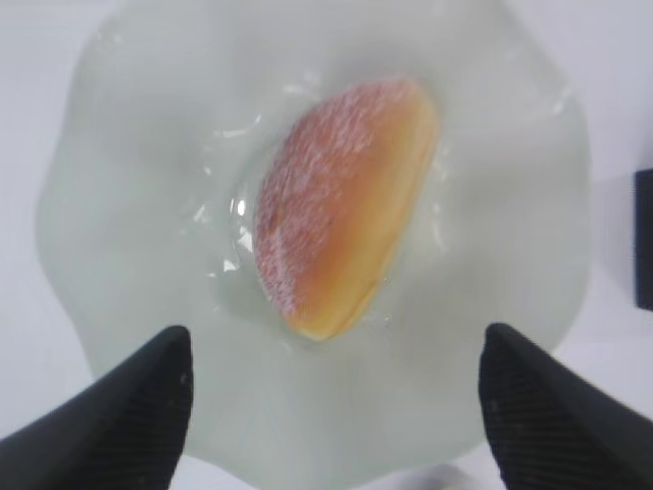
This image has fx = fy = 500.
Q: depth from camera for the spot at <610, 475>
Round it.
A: 0.07m
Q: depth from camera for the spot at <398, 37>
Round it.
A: 0.21m
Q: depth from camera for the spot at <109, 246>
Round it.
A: 0.21m
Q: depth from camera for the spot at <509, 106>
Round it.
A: 0.21m
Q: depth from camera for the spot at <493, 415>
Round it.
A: 0.11m
